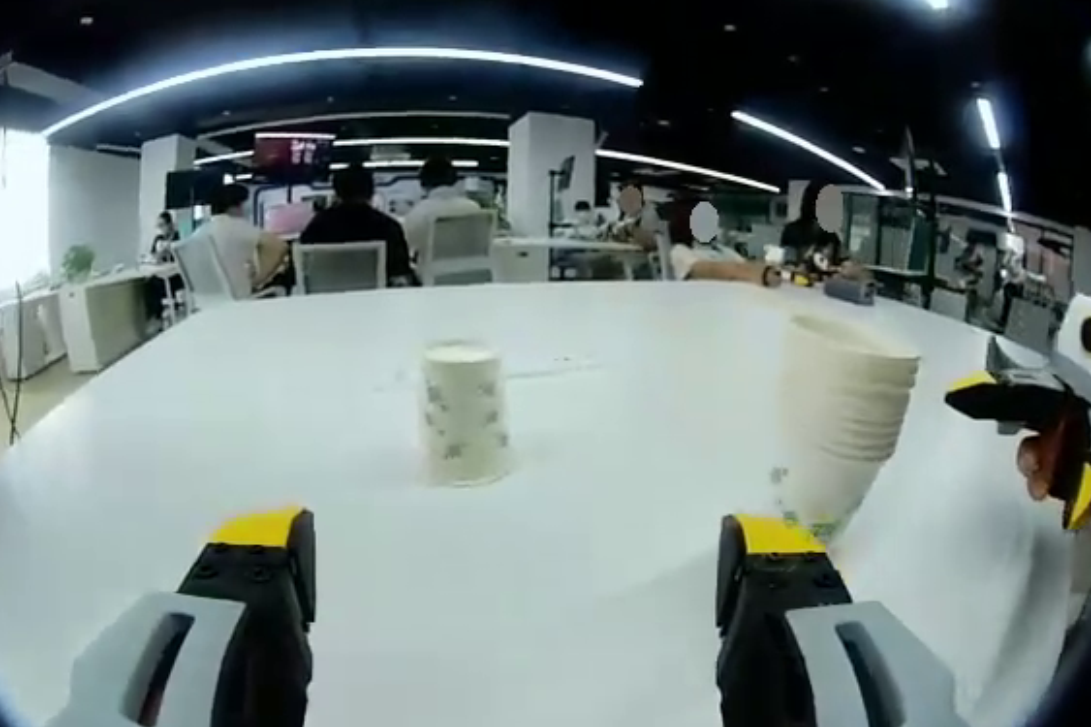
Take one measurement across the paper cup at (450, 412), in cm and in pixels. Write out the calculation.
True size ~ 5.3 cm
Edge pixels: (421, 412), (504, 412)
Size in the image = 504 - 421 = 83 px
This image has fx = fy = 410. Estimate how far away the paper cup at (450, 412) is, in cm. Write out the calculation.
Distance from the camera = focal length * true size / size in the image = 410 * 5.3 / 83 = 26.2 cm
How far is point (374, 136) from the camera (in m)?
5.506
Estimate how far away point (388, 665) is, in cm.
12.1
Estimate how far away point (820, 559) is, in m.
0.069
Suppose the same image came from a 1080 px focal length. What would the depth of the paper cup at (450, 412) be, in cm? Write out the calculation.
Distance from the camera = focal length * true size / size in the image = 1080 * 5.3 / 83 = 69.0 cm
